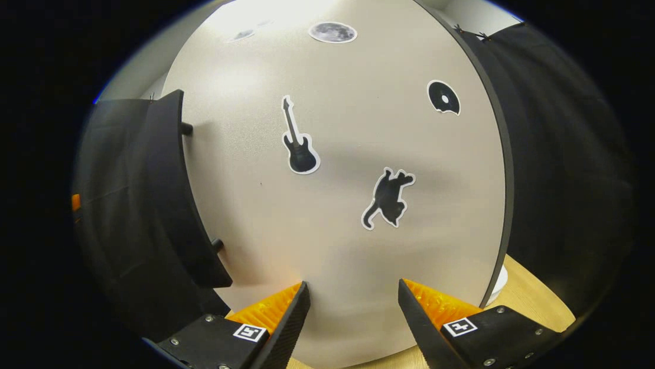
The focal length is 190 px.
Question: Estimate how far pixel (445,287) lies from pixel (361,296) in the physical scene.
Answer: 113 mm

Question: In this image, which is closer: pixel (385,269) or pixel (269,81)?
Answer: pixel (269,81)

Question: quick q: pixel (445,287) farther from cam than pixel (351,90)? Answer yes or no.
Answer: yes

